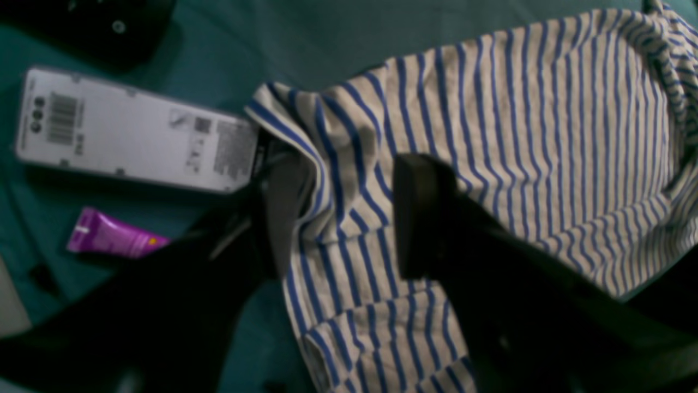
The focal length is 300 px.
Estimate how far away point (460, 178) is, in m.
0.256
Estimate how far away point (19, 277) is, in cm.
16.6
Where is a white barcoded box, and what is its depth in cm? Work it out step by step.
Pixel: (137, 142)
Edge pixels: (128, 180), (144, 90)
Apparent size = sqrt((144 - 128)**2 + (180 - 90)**2) = 91 px
True size ~ 4.8 cm
Distance from the camera = focal length * true size / apparent size = 300 * 4.8 / 91 = 15.8 cm
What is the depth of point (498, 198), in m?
0.280
